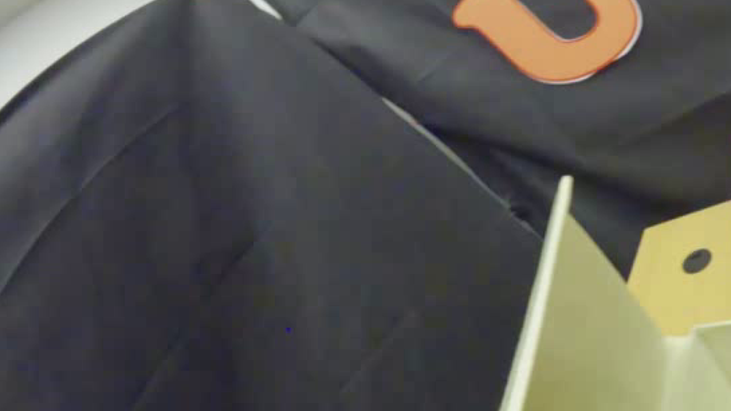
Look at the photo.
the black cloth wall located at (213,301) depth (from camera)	32.4 in
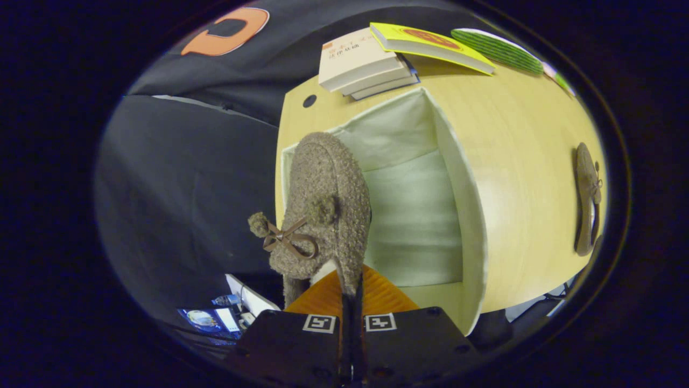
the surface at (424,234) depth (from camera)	10.3 in
